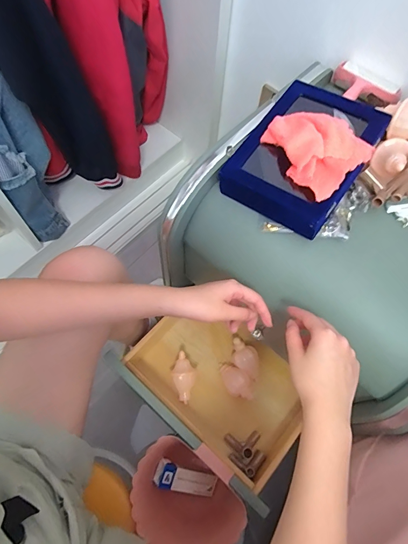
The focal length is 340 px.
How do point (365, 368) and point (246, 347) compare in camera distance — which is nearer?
point (365, 368)

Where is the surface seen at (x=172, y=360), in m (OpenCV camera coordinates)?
(-0.067, 0.187, 0.726)

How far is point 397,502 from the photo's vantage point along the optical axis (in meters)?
0.409

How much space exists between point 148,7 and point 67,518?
866 millimetres

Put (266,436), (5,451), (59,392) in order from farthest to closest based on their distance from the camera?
1. (266,436)
2. (59,392)
3. (5,451)

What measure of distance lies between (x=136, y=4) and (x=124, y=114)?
8.37 inches

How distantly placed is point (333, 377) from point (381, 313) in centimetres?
19.0

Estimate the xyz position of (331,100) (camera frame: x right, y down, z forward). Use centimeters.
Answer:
(19.2, -25.7, 51.7)

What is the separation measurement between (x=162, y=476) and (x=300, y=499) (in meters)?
0.374

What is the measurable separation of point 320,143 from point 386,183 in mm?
138

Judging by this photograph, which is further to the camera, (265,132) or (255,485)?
(255,485)

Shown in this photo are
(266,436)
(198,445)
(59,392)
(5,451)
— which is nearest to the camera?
(5,451)

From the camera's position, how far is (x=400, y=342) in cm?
46.5

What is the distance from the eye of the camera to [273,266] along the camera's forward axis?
53.8cm

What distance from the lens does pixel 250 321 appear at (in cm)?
45.4

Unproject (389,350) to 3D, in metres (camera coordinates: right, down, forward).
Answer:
(0.255, 0.107, 0.470)

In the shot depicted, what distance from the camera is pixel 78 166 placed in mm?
858

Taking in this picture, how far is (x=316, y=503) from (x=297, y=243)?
333 mm

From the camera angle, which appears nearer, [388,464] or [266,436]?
[388,464]

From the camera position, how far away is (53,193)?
920mm

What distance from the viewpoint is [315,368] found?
1.170 feet

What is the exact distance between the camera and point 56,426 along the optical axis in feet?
1.704

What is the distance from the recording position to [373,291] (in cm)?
49.1
